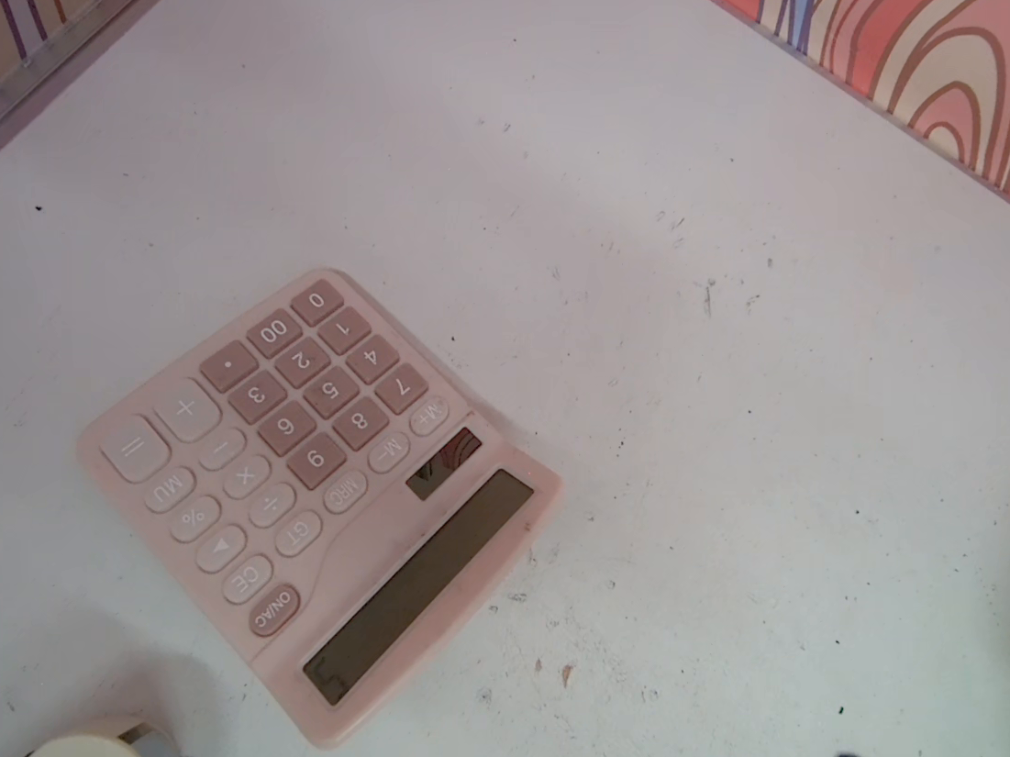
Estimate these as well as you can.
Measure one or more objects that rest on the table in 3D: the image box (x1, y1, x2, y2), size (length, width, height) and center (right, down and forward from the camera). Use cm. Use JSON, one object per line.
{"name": "pink calculator", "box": [77, 269, 562, 747], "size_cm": [13.9, 11.8, 4.0], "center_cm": [-6.7, 3.6, 23.1]}

